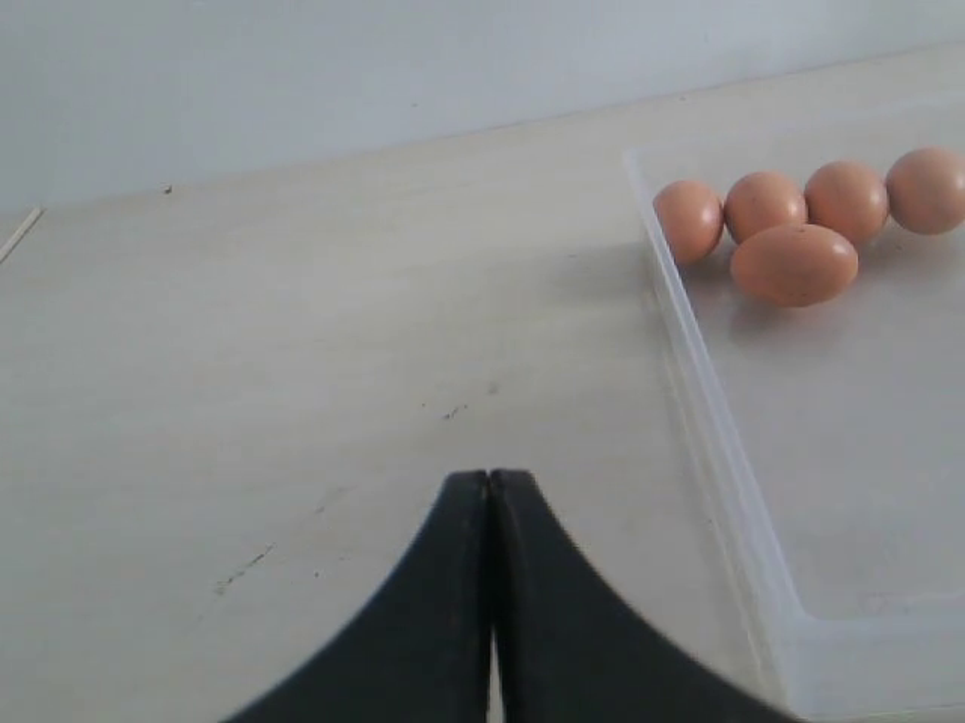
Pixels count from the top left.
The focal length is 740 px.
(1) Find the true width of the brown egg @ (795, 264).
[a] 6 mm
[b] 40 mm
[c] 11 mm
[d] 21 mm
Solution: [b] 40 mm
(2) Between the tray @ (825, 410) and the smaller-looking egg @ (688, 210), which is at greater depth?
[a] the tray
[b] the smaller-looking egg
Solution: [b] the smaller-looking egg
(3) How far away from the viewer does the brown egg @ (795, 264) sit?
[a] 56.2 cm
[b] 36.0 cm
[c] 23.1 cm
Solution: [b] 36.0 cm
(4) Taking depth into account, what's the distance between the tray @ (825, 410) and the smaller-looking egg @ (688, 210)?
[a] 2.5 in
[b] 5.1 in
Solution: [b] 5.1 in
